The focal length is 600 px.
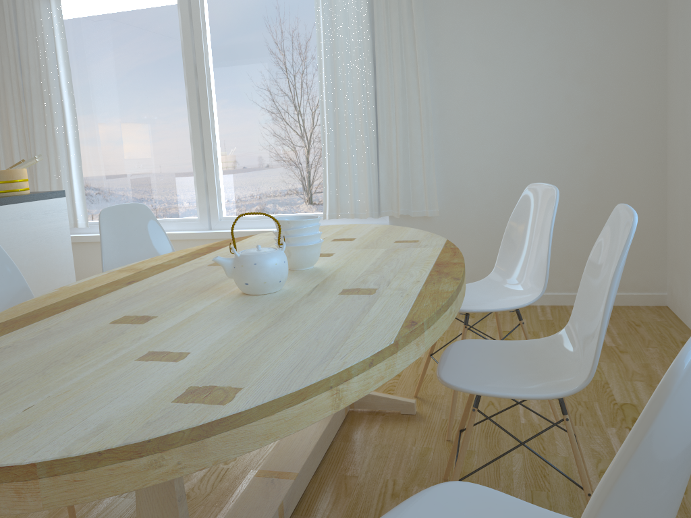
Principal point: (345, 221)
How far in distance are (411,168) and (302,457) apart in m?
2.30

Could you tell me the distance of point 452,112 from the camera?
384 cm

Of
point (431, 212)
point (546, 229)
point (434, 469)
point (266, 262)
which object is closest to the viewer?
point (266, 262)

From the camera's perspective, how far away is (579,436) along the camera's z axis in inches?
85.0

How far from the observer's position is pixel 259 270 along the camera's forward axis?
1504mm

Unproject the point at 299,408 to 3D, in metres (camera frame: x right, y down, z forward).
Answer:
(-0.07, 0.29, 0.92)

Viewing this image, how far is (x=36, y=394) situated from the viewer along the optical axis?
962mm

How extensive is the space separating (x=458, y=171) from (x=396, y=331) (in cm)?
284

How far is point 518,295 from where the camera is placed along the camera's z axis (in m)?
2.36

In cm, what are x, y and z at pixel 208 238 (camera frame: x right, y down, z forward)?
(-99, 12, 434)

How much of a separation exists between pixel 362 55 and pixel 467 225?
4.25 feet

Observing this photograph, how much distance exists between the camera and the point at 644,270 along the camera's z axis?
3.68m

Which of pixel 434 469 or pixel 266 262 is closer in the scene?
pixel 266 262

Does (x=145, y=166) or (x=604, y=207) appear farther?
(x=145, y=166)

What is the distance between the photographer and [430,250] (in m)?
2.01

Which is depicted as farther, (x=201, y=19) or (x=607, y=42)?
(x=201, y=19)

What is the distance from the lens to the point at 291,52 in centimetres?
414

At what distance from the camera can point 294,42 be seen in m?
4.13

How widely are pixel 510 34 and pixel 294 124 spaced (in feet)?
5.07

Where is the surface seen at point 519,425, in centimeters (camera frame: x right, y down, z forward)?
(66, 78, 227)

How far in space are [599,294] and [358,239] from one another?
3.27 ft

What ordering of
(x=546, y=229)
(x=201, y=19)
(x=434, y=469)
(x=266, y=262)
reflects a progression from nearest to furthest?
(x=266, y=262) → (x=434, y=469) → (x=546, y=229) → (x=201, y=19)

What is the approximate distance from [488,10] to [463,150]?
87cm
